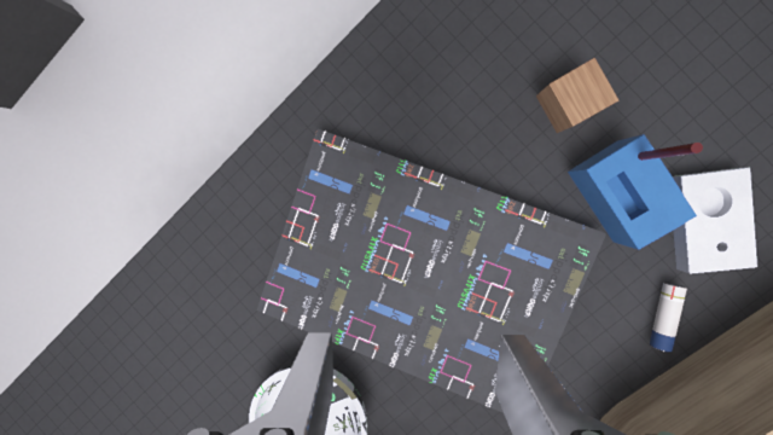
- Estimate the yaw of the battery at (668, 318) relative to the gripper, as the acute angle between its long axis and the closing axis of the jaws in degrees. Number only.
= 82
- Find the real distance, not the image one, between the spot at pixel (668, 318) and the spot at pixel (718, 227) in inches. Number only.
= 2.9
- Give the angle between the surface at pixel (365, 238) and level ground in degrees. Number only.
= 0
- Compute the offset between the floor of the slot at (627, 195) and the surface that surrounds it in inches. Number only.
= 0.5
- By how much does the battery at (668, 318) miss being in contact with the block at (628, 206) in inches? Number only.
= 1.8
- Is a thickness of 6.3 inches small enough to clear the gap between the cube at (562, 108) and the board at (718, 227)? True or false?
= false
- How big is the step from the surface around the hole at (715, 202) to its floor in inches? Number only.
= 0.3
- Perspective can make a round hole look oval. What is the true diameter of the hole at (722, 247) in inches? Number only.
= 0.3
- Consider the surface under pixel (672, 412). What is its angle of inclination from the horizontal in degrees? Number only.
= 90
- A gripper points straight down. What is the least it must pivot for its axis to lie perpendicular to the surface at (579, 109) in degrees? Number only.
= 0
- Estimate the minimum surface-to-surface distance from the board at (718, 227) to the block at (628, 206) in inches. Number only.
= 0.2
